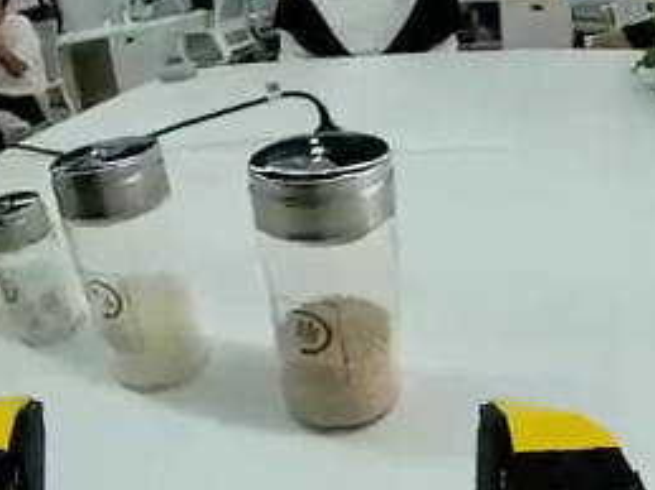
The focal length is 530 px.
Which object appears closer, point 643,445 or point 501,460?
point 501,460

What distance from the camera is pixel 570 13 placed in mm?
2330

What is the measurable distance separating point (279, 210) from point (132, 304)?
0.10 m

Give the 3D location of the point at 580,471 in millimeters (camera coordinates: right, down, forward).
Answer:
(47, 43, 84)

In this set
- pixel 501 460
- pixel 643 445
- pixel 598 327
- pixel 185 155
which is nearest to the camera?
pixel 501 460

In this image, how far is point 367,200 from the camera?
18.1 centimetres

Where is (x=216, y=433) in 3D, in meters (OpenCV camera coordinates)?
(-0.048, 0.088, 0.231)

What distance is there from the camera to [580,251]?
334 millimetres

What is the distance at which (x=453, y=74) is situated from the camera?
33.84 inches

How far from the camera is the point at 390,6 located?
3.950 feet

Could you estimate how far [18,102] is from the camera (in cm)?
201.3

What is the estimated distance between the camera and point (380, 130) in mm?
609

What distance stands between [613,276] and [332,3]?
1.14 m

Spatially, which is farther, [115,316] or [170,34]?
[170,34]

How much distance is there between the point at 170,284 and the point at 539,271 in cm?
22.2

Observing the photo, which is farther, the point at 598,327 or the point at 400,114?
the point at 400,114

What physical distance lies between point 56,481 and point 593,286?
305 millimetres

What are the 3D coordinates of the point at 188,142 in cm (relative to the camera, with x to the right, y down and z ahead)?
(-17.5, -12.8, 64.8)

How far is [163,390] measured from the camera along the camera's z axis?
0.26m

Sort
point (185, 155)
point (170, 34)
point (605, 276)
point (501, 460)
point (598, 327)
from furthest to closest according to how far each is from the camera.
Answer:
1. point (170, 34)
2. point (185, 155)
3. point (605, 276)
4. point (598, 327)
5. point (501, 460)

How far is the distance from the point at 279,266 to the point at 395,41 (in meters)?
1.14

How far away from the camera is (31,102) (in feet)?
6.75

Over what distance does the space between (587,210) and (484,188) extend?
95 millimetres
